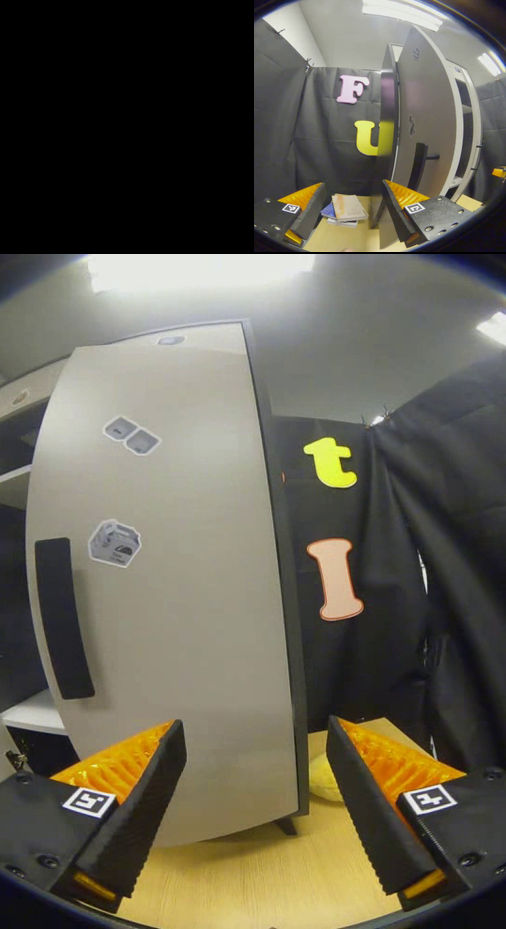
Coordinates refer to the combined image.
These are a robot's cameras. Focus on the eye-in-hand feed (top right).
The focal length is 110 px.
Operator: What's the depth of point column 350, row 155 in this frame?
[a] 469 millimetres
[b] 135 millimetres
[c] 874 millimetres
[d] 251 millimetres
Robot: [c] 874 millimetres
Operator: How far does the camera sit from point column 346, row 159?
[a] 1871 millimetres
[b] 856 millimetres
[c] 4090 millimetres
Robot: [b] 856 millimetres
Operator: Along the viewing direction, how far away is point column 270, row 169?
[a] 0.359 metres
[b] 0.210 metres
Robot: [a] 0.359 metres
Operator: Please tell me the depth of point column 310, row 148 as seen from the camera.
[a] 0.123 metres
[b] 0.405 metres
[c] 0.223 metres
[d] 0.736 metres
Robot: [d] 0.736 metres
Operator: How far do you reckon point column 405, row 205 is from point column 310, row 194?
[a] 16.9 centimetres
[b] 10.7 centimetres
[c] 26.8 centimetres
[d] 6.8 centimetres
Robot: [b] 10.7 centimetres
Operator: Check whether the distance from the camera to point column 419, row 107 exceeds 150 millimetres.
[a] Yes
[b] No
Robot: [a] Yes
